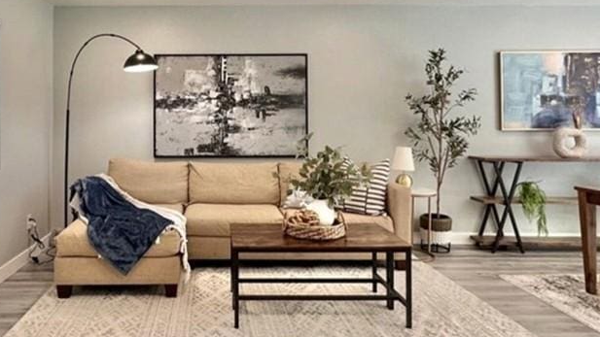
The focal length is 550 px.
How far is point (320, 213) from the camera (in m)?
3.560
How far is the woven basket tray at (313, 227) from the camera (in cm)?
342.8
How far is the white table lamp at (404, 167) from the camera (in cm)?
517.6
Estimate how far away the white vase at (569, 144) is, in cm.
537.1
